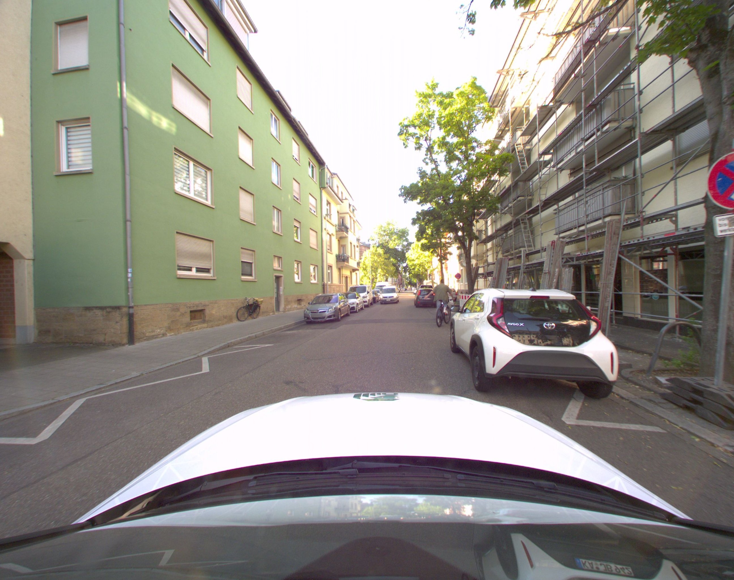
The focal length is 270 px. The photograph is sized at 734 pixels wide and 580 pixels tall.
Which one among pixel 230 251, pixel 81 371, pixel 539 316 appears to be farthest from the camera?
pixel 230 251

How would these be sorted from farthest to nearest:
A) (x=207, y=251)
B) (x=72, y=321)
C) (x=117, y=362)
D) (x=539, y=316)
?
(x=207, y=251), (x=72, y=321), (x=117, y=362), (x=539, y=316)

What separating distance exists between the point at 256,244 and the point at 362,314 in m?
7.10

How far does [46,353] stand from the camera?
7.04 m

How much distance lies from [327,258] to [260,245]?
12.4 meters

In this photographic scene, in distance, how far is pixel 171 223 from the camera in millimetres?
9521

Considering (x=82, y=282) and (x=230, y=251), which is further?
(x=230, y=251)

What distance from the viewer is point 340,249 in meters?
32.8

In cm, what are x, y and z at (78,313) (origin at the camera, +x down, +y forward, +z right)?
(71, 804, -859)

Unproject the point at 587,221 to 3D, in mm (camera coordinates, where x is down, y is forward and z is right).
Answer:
(-2283, 9425, 7394)

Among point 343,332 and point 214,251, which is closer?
point 343,332

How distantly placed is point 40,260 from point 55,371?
5042 mm

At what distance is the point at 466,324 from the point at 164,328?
957 cm

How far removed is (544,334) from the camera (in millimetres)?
3618

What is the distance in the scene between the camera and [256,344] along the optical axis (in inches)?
330

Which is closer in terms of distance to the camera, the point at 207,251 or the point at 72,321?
the point at 72,321

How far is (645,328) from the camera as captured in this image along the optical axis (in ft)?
26.3

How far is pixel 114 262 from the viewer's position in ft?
26.0

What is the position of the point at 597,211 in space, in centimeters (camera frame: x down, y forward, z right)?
(-248, 892, 730)

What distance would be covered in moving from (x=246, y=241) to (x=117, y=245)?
20.3 ft

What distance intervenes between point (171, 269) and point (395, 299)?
2049 cm

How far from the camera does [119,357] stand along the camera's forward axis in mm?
6783

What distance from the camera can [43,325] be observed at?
8243mm
